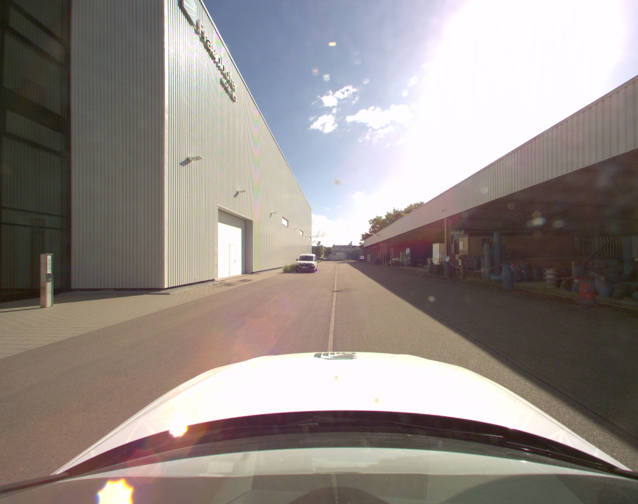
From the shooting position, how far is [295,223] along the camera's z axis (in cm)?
4352

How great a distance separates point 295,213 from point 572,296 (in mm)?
38504

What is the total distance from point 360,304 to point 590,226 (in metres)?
25.6

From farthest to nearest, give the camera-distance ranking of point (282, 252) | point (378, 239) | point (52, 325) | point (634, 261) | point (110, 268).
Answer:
point (378, 239)
point (282, 252)
point (110, 268)
point (634, 261)
point (52, 325)

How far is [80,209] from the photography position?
11025 mm

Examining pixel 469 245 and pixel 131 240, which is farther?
pixel 469 245

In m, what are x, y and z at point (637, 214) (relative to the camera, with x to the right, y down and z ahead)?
(23.03, -2.66, 17.42)

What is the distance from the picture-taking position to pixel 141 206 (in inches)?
426

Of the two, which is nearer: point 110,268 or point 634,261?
point 634,261

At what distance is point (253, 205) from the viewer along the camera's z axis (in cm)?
2175

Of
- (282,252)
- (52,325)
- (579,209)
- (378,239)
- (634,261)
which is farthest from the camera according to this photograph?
(378,239)

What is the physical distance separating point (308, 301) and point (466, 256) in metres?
11.7

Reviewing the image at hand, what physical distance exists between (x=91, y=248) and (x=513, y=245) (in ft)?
78.2

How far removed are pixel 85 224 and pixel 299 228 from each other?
38.2 m

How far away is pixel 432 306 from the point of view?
7.19 m

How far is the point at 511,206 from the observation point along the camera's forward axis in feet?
61.4

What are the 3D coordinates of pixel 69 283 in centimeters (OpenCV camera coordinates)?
(-993, 125, 1082)

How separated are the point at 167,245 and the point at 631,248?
1566 centimetres

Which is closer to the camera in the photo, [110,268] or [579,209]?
[110,268]

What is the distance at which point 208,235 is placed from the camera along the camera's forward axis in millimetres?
14234

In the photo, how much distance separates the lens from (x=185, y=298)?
9281mm

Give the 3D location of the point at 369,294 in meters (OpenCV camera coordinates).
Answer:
(2.06, 1.68, 10.28)

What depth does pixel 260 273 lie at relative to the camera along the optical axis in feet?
71.4
